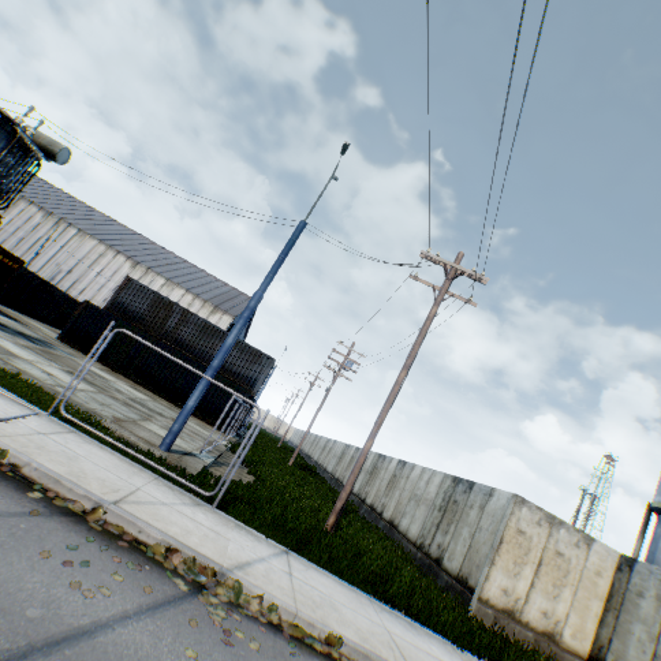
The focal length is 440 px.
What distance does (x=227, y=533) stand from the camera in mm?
7681

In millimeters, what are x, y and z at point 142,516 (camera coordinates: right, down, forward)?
(-2681, 2652, 6191)

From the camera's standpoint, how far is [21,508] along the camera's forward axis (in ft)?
16.2

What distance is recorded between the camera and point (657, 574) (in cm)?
1143

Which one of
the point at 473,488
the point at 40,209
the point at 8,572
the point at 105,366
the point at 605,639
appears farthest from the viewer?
the point at 40,209

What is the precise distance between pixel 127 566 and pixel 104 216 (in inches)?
2877

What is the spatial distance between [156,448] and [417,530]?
430 inches

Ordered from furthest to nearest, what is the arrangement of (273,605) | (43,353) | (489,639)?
(43,353) > (489,639) > (273,605)

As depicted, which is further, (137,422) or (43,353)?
(43,353)

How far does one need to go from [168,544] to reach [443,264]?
1170cm

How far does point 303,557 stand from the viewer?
9.24m

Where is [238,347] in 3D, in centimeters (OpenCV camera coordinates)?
(-663, 123, 3103)

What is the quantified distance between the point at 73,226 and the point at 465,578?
199 feet

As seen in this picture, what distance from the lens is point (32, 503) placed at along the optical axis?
17.1 feet

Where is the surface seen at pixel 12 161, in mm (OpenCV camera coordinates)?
(-10962, -5801, 14660)

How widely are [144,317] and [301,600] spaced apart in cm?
2757

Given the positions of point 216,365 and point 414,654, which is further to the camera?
point 216,365

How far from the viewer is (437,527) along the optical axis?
52.1 ft

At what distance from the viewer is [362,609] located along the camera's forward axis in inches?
306

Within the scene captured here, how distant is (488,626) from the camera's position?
38.0 ft

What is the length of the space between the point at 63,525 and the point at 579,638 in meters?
13.5

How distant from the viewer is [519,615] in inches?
471

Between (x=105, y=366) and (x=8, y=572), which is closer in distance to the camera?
(x=8, y=572)
